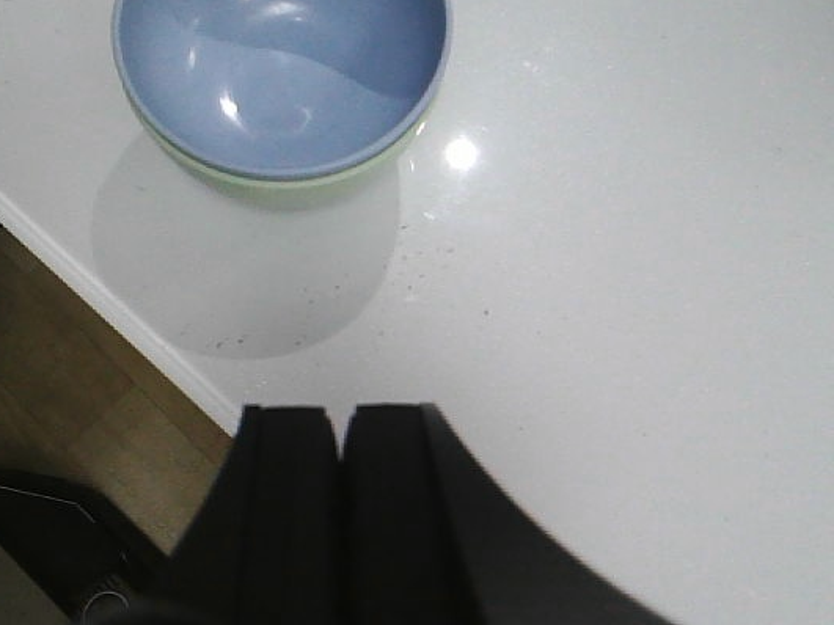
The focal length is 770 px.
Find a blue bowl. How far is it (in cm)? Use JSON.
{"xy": [280, 29], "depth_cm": 36.8}
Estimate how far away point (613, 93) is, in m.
0.385
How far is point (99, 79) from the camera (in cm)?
38.4
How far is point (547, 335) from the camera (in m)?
0.334
